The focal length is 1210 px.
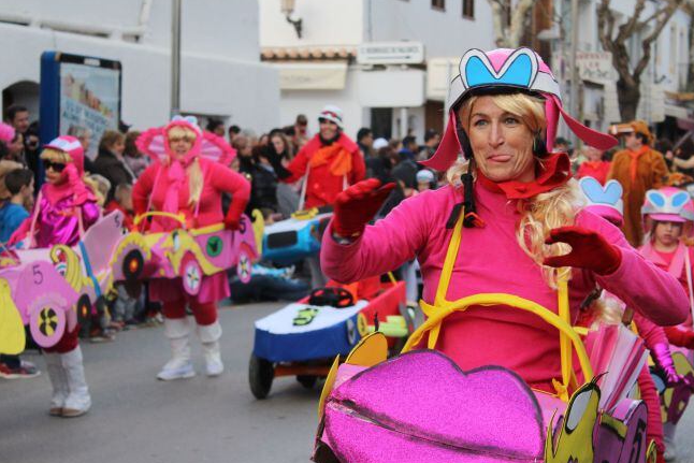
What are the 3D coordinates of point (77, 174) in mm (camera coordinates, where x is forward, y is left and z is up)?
(8416, 1873, 396)

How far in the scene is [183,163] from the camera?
9.23 metres

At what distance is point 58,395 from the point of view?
815 centimetres

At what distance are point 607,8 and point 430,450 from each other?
30108 mm

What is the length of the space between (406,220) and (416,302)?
9.53 metres

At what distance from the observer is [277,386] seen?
9.20 m

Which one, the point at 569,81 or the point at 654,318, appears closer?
the point at 654,318

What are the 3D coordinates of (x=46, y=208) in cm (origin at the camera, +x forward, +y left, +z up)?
(825, 205, 15)

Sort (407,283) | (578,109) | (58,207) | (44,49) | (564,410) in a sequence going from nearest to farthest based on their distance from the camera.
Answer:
(564,410) → (58,207) → (407,283) → (44,49) → (578,109)

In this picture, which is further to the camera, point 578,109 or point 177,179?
point 578,109

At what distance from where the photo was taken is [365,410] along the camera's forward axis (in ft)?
10.9

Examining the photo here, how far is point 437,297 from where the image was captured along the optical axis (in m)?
3.61

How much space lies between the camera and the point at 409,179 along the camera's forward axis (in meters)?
14.7

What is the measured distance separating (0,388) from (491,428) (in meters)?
6.65

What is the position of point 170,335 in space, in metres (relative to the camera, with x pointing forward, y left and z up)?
(9.30, 1.36, -0.80)

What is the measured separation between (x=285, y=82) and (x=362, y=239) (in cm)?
2274

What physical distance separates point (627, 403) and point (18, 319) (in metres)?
4.02

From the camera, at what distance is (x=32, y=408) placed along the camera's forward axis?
835 centimetres

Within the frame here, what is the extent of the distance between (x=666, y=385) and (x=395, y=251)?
287 centimetres

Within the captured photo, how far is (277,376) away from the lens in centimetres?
880

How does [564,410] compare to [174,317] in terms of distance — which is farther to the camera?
[174,317]

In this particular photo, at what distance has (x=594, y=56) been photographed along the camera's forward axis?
93.9 ft

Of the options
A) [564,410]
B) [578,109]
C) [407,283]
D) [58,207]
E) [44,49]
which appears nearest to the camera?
[564,410]
